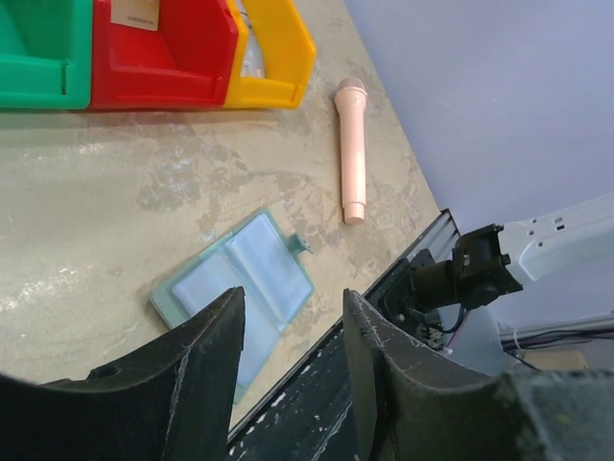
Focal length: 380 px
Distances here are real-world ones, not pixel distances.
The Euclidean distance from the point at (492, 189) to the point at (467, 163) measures 2.8 inches.
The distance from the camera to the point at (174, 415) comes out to 2.7 inches.
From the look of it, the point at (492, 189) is 28.8 inches from the camera.
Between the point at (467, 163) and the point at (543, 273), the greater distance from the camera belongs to the point at (467, 163).
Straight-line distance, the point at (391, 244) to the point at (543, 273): 8.1 inches.
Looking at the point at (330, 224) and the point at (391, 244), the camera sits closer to the point at (330, 224).
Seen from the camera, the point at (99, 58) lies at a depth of 9.2 inches.
